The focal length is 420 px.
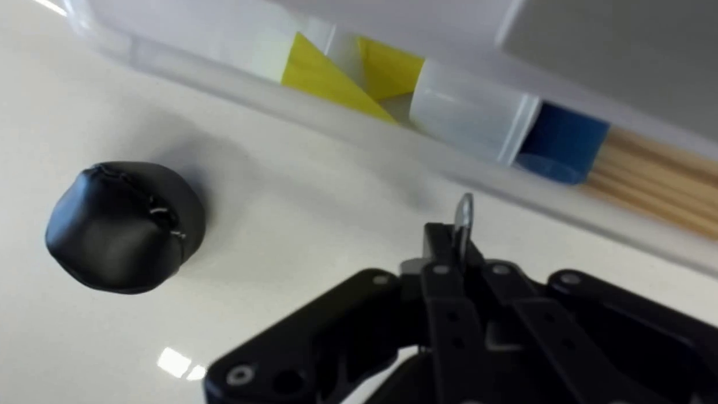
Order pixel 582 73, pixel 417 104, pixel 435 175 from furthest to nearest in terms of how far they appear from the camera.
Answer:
pixel 435 175 > pixel 417 104 > pixel 582 73

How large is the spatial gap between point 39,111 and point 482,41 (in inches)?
9.39

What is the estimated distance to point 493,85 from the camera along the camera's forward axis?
0.524 feet

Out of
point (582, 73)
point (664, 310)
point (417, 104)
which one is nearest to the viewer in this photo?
point (582, 73)

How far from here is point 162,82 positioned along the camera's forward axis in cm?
22.0

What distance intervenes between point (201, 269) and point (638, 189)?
21.3 centimetres

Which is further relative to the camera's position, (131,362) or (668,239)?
(131,362)

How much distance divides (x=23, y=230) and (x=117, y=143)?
0.067m

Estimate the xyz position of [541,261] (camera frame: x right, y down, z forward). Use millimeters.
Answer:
(86, 28, 199)

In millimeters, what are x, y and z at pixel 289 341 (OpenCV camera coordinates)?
(-15, 31, 94)

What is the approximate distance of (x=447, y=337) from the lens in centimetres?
8.9

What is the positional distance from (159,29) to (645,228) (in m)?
0.259

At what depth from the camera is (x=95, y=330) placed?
0.719 ft

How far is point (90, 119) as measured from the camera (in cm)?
22.2

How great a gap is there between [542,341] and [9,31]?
290 mm

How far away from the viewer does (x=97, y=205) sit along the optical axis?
0.550ft

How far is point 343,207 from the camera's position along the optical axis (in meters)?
0.208

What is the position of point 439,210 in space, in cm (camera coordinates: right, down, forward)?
(3.9, 0.4, 20.4)

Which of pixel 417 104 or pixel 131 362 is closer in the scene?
pixel 417 104

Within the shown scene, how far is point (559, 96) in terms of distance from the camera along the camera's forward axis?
0.284 ft

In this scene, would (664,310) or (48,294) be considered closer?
(664,310)

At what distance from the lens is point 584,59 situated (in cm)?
7.7

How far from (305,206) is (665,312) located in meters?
0.150
